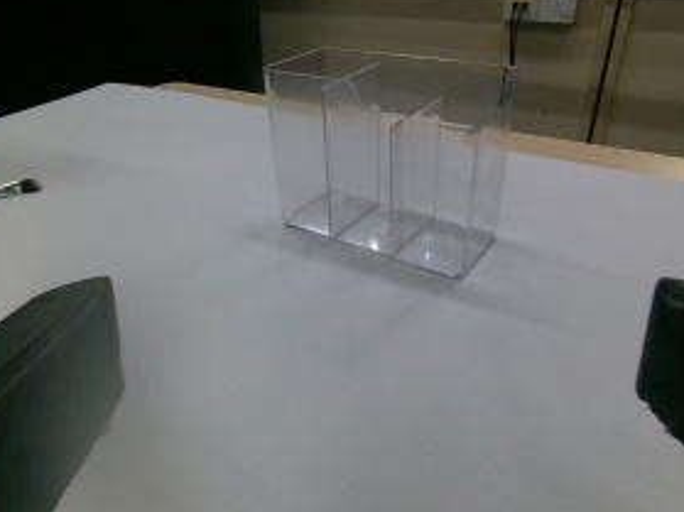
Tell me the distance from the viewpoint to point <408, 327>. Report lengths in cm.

Roughly 26.1 centimetres from the viewpoint.

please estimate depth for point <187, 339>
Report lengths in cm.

The camera is 25.9 centimetres from point <187, 339>.

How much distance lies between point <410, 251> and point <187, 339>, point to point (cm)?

Somewhere around 12.8 centimetres.

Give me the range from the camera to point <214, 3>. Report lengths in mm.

Roughly 1237 millimetres.

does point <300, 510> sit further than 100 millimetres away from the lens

yes

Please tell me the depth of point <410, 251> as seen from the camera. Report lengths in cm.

It's roughly 29.8 centimetres from the lens.

